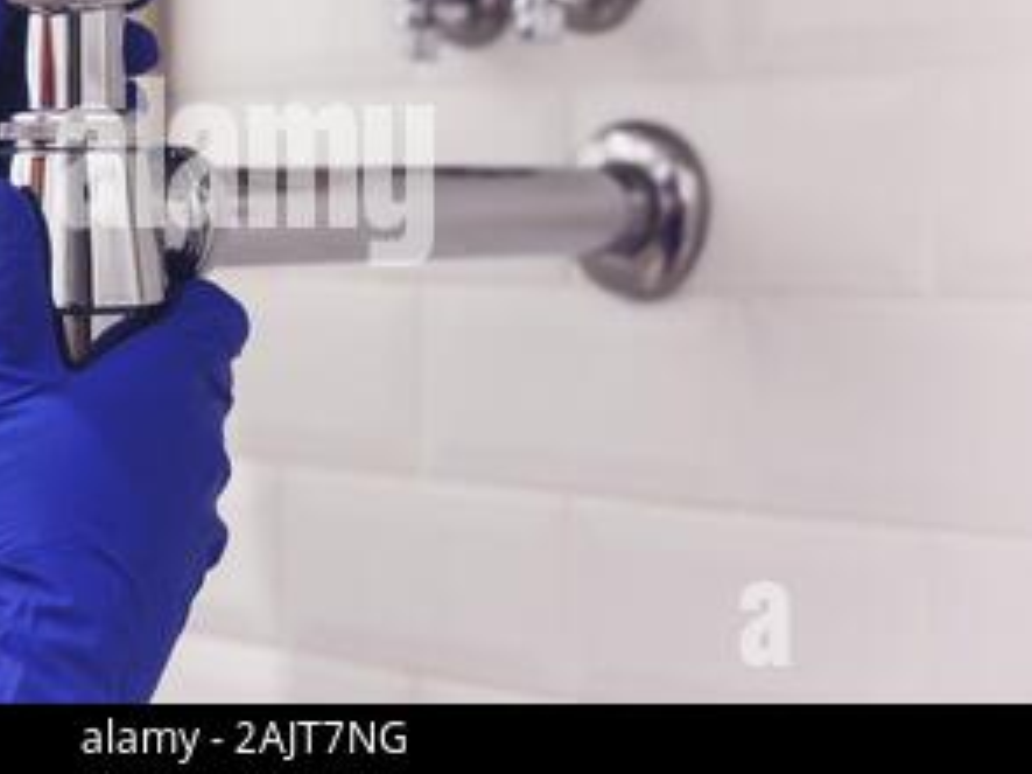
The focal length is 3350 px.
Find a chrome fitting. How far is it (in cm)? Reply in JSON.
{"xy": [85, 26], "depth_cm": 113.1}
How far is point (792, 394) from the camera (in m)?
1.305
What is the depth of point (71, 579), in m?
1.080
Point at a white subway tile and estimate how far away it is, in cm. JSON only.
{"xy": [704, 621], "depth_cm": 133.5}
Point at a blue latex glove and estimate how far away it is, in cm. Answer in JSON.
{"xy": [71, 485], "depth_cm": 109.3}
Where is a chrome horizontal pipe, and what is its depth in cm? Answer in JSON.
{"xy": [463, 215], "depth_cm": 123.6}
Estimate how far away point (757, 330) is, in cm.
131.6
